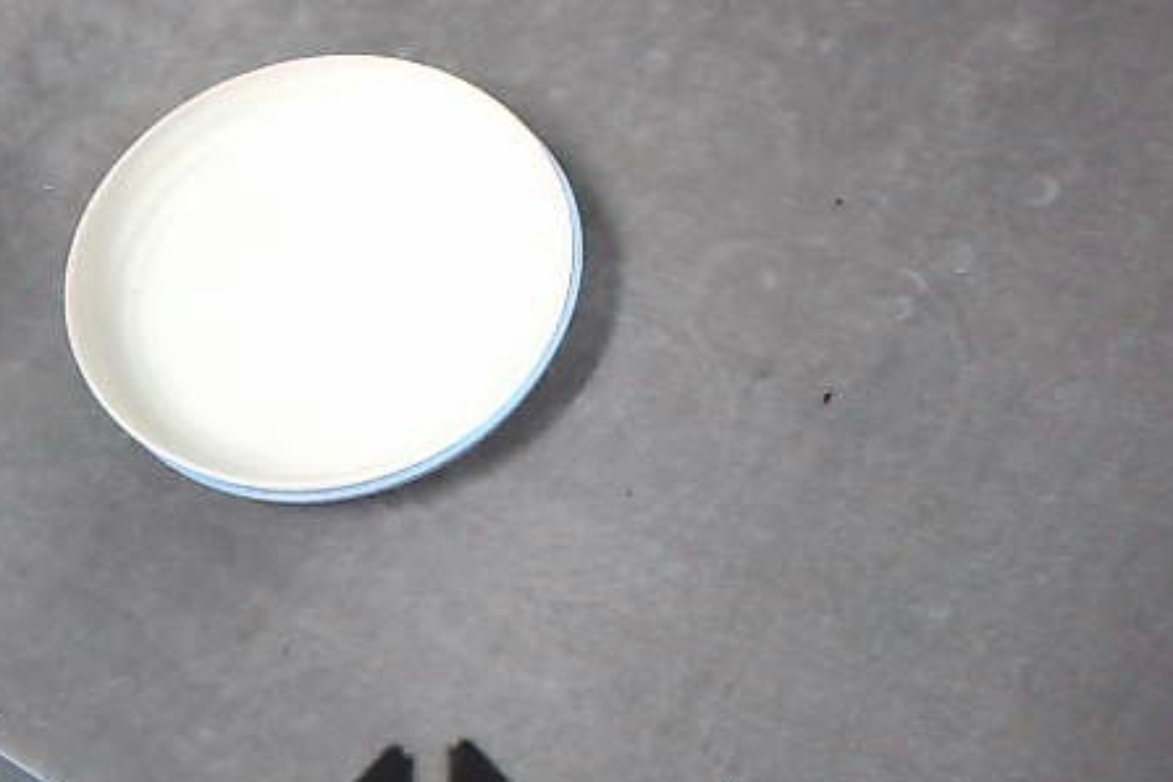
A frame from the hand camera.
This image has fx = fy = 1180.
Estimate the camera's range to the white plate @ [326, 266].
Depth: 48.7 cm.
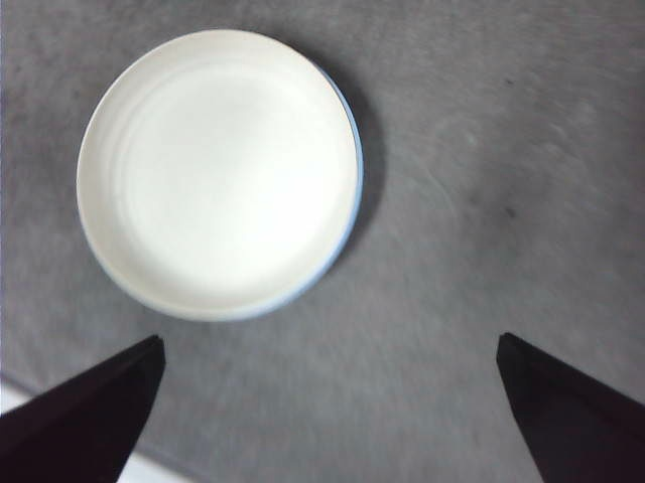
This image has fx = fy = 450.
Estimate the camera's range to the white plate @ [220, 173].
Depth: 33.5 cm.
